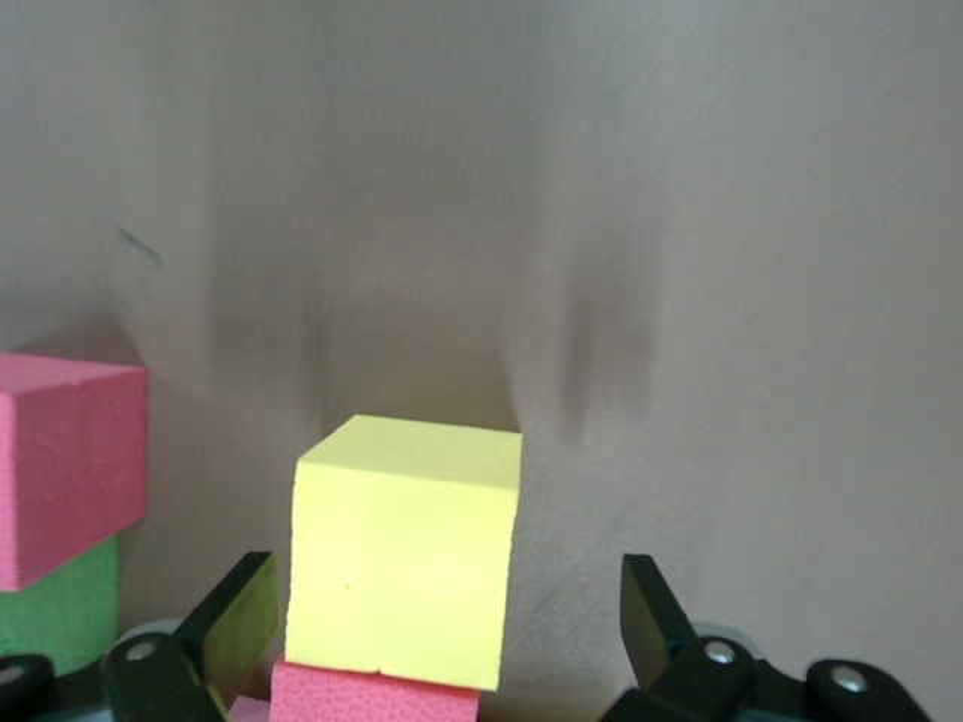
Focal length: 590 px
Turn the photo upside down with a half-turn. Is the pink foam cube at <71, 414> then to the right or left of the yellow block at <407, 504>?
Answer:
right
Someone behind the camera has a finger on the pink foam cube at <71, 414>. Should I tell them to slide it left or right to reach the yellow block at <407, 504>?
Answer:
right
